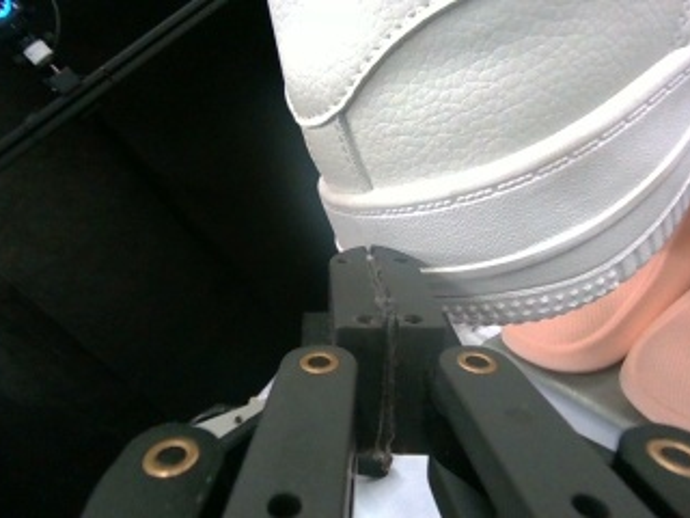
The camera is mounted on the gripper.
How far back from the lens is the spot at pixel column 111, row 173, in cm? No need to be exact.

99 centimetres.

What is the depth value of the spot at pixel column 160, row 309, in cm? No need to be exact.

111 centimetres.

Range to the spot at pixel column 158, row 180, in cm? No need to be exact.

104 centimetres.

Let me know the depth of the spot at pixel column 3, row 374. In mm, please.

956 millimetres.

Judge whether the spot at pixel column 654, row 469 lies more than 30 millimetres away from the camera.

Yes.

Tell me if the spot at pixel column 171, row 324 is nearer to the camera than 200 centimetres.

Yes.

